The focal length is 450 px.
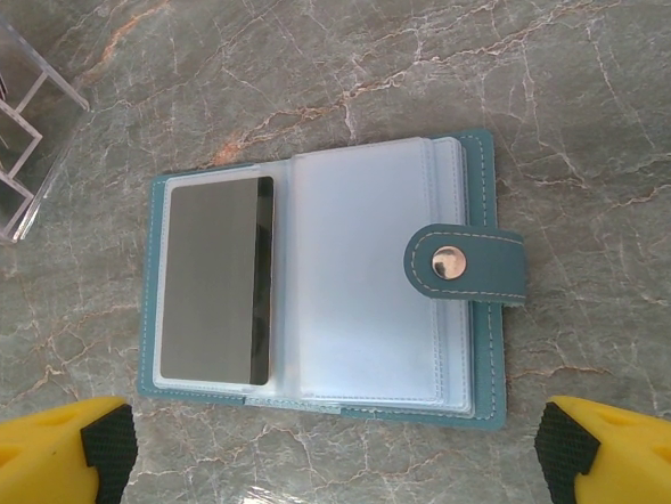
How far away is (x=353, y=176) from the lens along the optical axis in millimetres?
171

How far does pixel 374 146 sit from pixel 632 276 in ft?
0.32

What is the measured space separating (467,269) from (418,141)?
0.187 feet

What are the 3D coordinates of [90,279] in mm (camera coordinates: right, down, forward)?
(-129, 15, 233)

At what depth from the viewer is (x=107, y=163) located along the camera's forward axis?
240mm

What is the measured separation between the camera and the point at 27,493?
0.206 feet

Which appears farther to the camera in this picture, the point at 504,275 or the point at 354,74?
the point at 354,74

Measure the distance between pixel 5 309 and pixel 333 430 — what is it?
0.21 meters

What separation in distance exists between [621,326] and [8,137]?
29.3 centimetres

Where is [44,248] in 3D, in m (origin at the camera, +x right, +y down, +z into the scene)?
(-0.165, -0.002, 0.250)

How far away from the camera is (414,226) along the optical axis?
159 mm

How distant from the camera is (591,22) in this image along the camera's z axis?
0.15 metres

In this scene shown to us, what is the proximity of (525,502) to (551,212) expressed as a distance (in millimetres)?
96

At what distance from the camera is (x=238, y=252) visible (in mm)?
188

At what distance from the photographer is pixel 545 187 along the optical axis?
154 mm

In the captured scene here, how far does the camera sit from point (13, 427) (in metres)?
0.07

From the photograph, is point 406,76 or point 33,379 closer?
point 406,76

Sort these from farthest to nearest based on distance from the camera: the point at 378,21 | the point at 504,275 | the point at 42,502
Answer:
1. the point at 378,21
2. the point at 504,275
3. the point at 42,502

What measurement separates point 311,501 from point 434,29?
0.19 metres

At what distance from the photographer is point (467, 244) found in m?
0.13

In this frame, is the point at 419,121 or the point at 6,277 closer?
the point at 419,121

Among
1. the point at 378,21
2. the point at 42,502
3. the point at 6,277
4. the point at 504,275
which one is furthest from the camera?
the point at 6,277

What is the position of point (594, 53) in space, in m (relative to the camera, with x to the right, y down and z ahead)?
(0.090, -0.069, 0.154)
